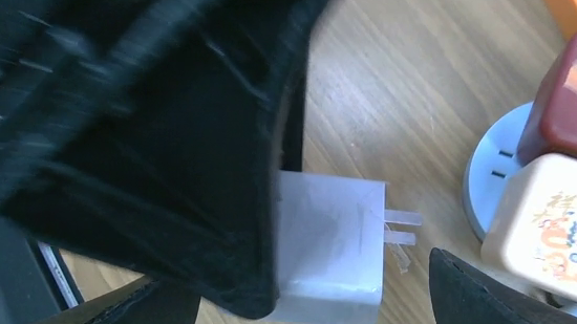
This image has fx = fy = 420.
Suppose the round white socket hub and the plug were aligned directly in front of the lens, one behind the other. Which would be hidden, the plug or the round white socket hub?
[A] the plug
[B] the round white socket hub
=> B
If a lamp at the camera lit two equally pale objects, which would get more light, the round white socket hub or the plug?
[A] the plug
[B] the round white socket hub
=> A
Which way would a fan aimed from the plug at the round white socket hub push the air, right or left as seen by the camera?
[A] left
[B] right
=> B
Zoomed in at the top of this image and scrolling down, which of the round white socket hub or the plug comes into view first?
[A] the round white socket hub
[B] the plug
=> A
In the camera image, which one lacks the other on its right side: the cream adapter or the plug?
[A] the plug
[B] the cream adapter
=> B
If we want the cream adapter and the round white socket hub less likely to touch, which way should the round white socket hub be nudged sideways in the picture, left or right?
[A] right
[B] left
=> B
